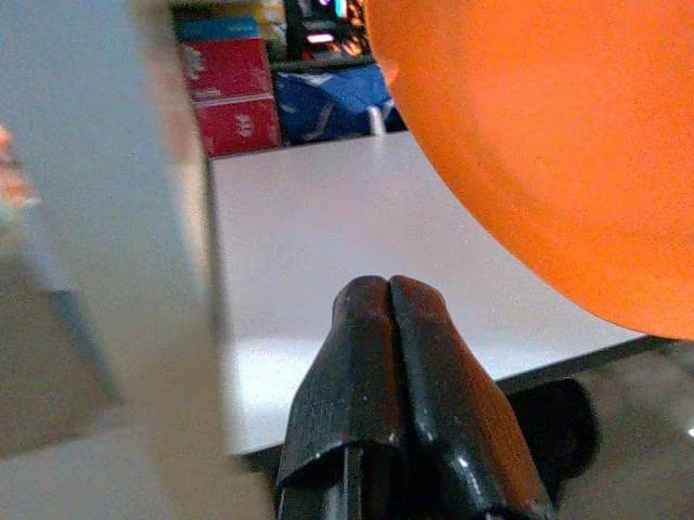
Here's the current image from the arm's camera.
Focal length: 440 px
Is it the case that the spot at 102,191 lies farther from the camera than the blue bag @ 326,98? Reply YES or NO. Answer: NO
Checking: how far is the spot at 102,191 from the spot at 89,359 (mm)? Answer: 128 mm
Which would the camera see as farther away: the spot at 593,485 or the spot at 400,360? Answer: the spot at 593,485
